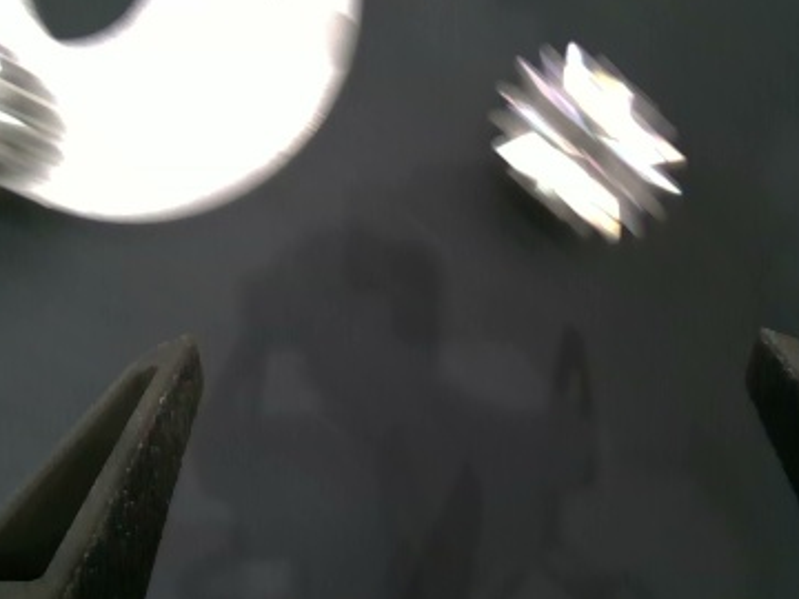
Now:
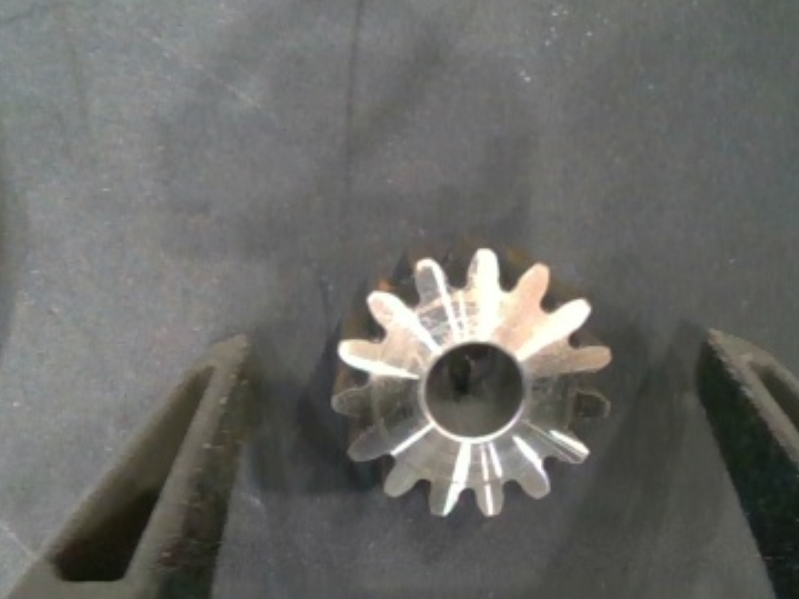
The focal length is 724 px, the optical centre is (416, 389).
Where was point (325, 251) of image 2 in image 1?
[493, 64]
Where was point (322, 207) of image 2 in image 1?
[496, 38]
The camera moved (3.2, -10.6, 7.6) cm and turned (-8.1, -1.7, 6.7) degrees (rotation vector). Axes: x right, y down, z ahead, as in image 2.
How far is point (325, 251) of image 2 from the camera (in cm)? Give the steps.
In image 1: (493, 64)
Lens distortion: small
With the camera's turn undone = (493, 64) rotated by (8.1, 1.7, -6.7) degrees = (474, -78)
Shift in y = -78 - 251 = -329 px
Pixels from centre = -78 - 389 = -467 px
Depth = (focal length · move down - pixels from centre · move ahead) / shift = (724 · (-10.6) - (-467) · 7.6) / (-329) = (-7674.4 - (-3549.2)) / (-329) = -4125.2 / (-329) = 12.5 cm
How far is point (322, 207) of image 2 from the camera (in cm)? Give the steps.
In image 1: (496, 38)
Lens distortion: small
With the camera's turn undone = (496, 38) rotated by (8.1, 1.7, -6.7) degrees = (474, -109)
Shift in y = -109 - 207 = -316 px
Pixels from centre = -109 - 389 = -498 px
Depth = (focal length · move down - pixels from centre · move ahead) / shift = (724 · (-10.6) - (-498) · 7.6) / (-316) = (-7674.4 - (-3784.8)) / (-316) = -3889.6 / (-316) = 12.3 cm
